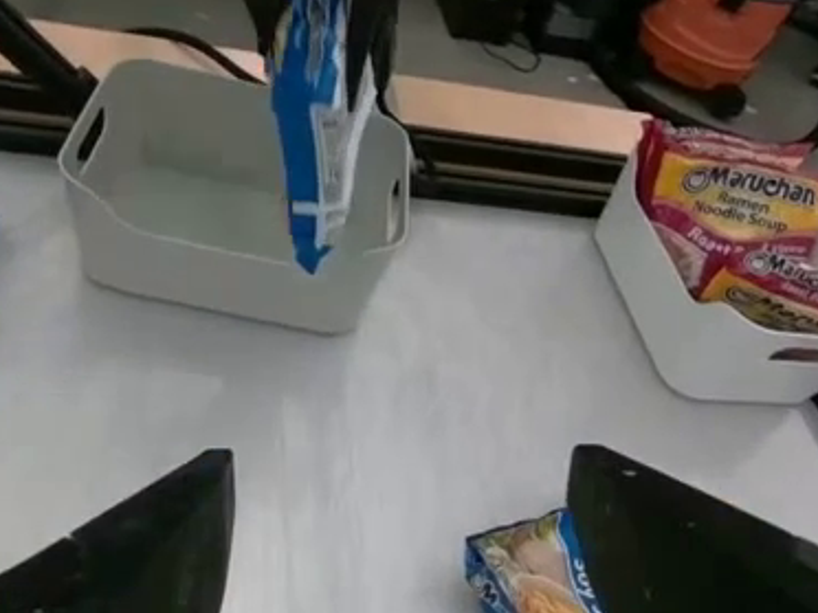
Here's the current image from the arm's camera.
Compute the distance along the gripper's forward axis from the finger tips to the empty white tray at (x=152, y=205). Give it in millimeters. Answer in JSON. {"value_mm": 395}
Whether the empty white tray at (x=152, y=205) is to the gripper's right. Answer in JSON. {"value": false}
